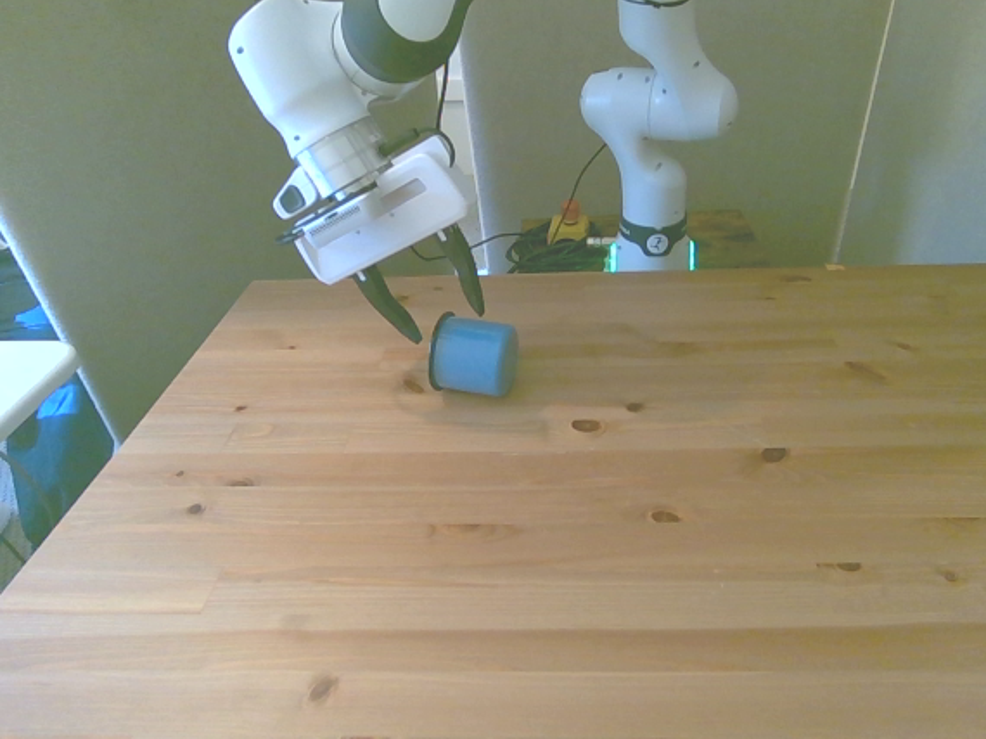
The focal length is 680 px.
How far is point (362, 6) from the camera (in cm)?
56.1
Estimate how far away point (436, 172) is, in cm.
63.8
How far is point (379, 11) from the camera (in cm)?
55.9
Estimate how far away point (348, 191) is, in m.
0.654
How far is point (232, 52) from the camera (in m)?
0.610
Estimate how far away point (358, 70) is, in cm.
61.8
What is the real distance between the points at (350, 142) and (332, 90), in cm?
4.9
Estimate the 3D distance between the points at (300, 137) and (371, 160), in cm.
6.5
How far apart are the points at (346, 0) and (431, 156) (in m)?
0.144
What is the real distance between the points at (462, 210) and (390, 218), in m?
0.077
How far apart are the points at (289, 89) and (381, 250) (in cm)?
16.8
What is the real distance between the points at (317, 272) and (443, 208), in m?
0.168
